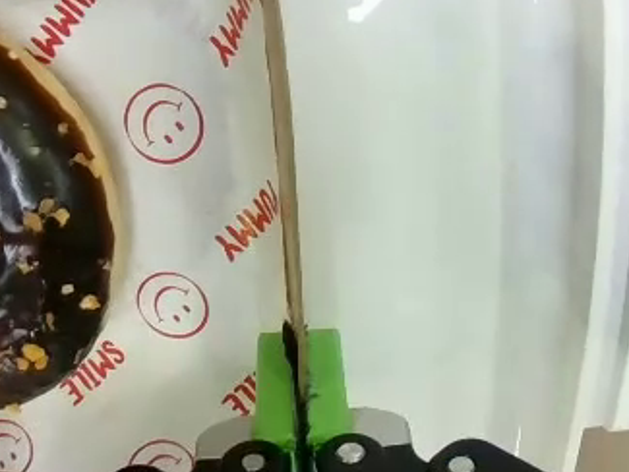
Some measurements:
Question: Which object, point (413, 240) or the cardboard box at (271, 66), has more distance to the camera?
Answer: point (413, 240)

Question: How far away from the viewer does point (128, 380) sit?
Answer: ~6.9 inches

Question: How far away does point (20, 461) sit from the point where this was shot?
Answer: ~7.2 inches

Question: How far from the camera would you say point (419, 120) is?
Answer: ~5.8 inches

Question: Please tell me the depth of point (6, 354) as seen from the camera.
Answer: ~5.4 inches

